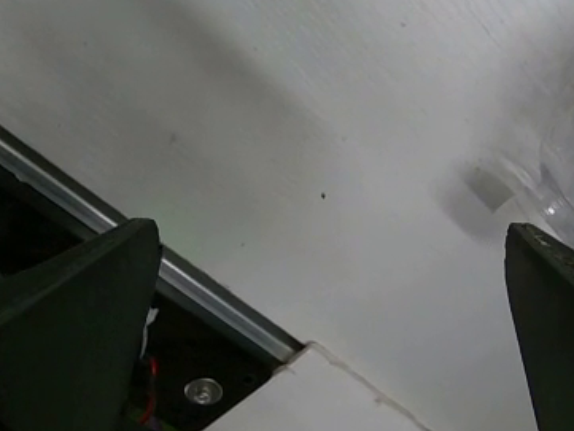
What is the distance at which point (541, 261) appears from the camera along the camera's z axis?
0.118 m

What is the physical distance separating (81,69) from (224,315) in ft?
0.468

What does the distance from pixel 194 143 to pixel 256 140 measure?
2.7cm

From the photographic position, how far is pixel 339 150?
0.285 m

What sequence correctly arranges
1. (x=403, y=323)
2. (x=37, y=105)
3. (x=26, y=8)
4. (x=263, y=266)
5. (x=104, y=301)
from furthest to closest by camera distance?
(x=403, y=323), (x=263, y=266), (x=37, y=105), (x=26, y=8), (x=104, y=301)

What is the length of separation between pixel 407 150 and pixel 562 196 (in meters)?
0.074

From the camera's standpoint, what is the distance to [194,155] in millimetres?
285

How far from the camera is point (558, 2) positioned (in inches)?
9.80

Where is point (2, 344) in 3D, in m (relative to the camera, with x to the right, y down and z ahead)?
(-0.039, 0.017, 0.091)

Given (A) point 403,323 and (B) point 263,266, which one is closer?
(B) point 263,266

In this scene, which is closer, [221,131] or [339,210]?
[221,131]

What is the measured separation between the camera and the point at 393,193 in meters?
0.297

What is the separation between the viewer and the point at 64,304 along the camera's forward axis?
108 mm

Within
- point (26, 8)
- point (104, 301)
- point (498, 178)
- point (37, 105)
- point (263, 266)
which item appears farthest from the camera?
point (263, 266)

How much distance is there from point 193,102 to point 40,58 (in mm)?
63

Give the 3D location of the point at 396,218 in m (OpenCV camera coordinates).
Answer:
(0.054, 0.001, 0.305)

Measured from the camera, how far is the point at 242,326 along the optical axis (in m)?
0.338

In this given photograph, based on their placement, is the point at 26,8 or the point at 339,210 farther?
the point at 339,210

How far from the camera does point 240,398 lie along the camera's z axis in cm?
35.9

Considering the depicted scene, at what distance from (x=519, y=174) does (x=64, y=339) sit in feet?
0.788

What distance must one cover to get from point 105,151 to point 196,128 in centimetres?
4.2

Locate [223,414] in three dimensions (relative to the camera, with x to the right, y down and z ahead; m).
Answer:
(-0.035, 0.112, 0.367)

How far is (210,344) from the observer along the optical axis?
13.28 inches
